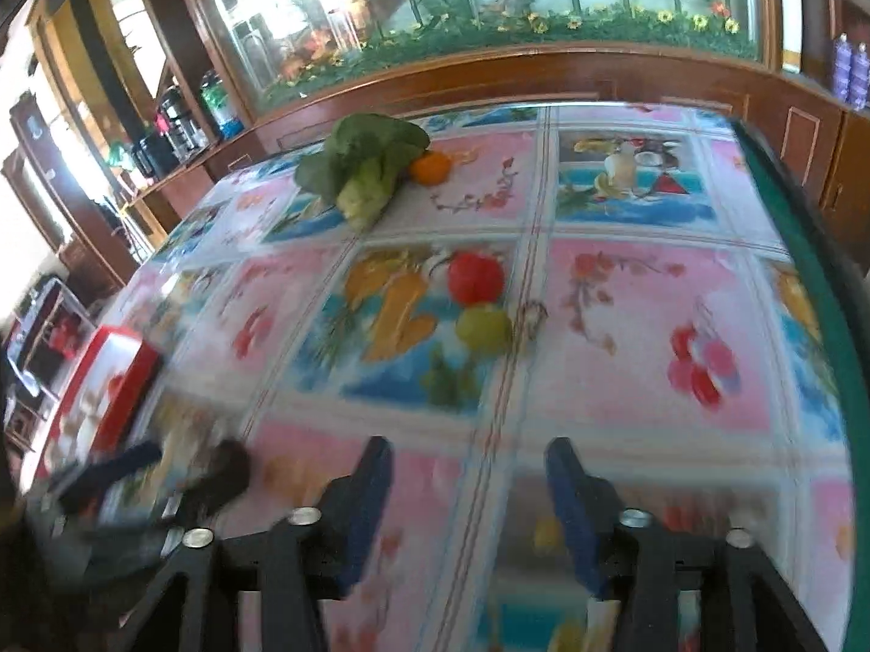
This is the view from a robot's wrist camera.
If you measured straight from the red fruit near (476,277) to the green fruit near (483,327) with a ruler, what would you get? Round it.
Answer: about 3 centimeters
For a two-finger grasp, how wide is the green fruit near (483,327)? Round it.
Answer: about 3 centimeters
